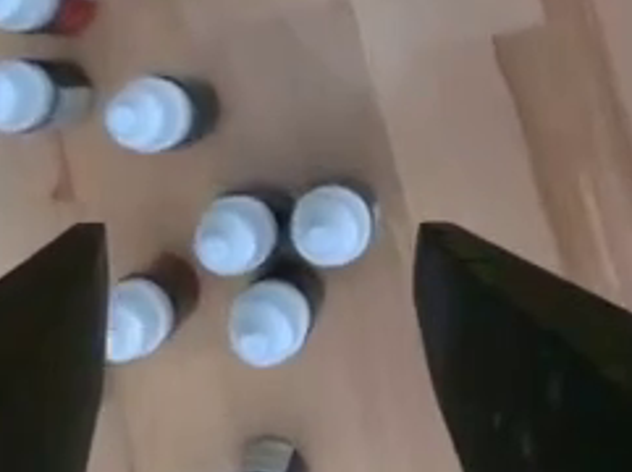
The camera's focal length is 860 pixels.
**The white cap at x=334, y=224 — how wide is it in reality, in m? A rough figure will do. Reply in plain English.**
My estimate is 0.02 metres.

**I want to know how far the small bottle at x=24, y=98 is from the camera. [m] A rough figure will do. Reply in plain English.**
0.20 metres, roughly.

